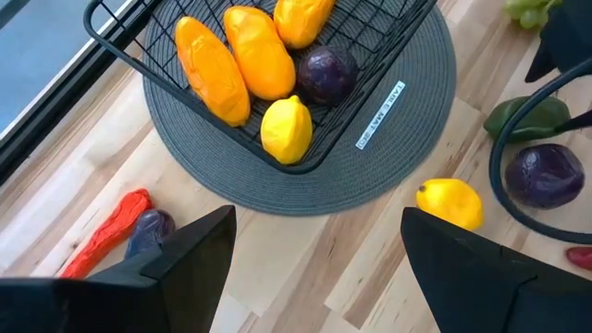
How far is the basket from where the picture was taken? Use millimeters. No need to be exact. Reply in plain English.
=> The basket has a depth from the camera of 365 mm.
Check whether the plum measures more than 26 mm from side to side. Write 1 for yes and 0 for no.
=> 1
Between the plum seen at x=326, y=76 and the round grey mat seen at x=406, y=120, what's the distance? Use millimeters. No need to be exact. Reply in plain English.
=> The segment joining the plum and the round grey mat has a length of 113 mm.
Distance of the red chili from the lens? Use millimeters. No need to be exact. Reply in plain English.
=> The red chili sits 299 mm from the camera.
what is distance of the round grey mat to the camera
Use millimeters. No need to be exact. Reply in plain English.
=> In this image, the depth of the round grey mat is roughly 343 mm.
